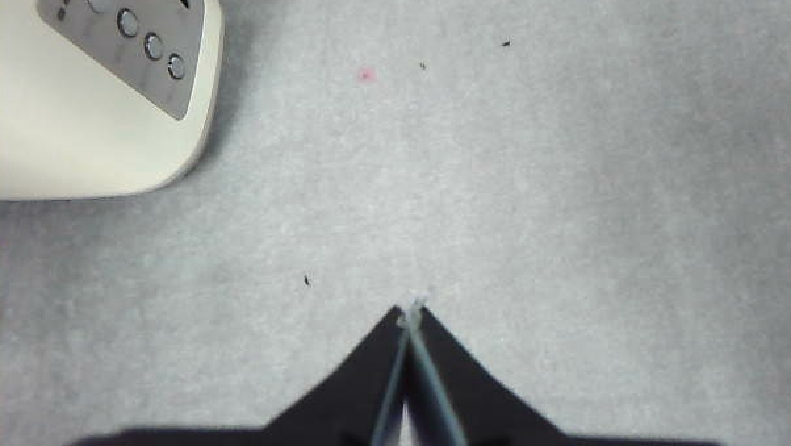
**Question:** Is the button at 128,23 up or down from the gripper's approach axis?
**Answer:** Go up.

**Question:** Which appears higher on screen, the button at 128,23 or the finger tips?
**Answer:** In the image, the button at 128,23 appears higher than the finger tips.

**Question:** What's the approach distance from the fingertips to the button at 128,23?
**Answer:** Estimated 0.182 m.

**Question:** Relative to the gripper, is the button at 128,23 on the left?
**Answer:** yes

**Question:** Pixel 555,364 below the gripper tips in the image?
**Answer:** Yes.

